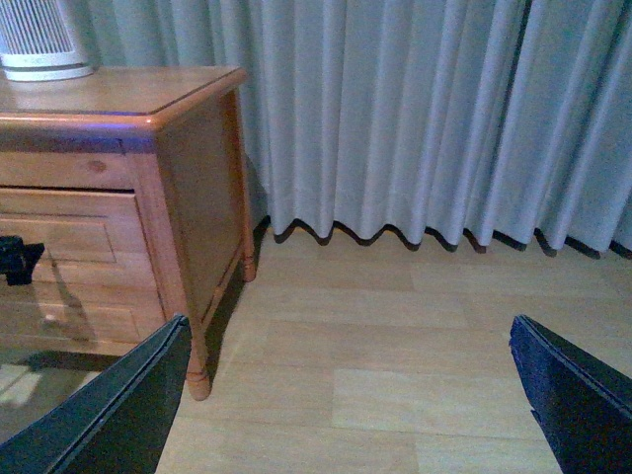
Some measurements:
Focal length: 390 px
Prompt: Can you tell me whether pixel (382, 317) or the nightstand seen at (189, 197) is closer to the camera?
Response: the nightstand seen at (189, 197)

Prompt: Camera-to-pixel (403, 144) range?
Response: 99.6 centimeters

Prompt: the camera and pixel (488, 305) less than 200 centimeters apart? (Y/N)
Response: Y

